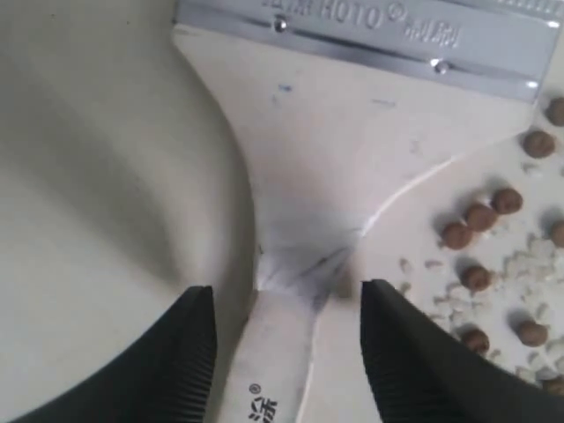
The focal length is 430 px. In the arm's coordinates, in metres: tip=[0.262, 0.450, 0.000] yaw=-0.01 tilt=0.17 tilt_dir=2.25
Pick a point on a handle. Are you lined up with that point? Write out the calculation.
Handle: pixel (291, 221)
Going straight down, the gripper lands at: (286, 312)
Error right in the image ≈ 0.001 m
Error up in the image ≈ 0.026 m
Image right, in the arm's axes = (cos(yaw), sin(yaw)) = (cos(-0.01), sin(-0.01)) = (1.000, -0.010)
Image up, in the arm's axes = (-sin(yaw), cos(yaw)) = (0.010, 1.000)
Move = error right * image right + error up * image up = 0.001 * (1.000, -0.010) + 0.026 * (0.010, 1.000) = (0.001, 0.026) m
Target = tip + move = (0.262, 0.450) + (0.001, 0.026) = (0.263, 0.476) m
Distance to move = sqrt(0.001^2 + 0.026^2) = 0.026 m
Lined up (within 0.02 m)? 0.026 >= 0.02, so no
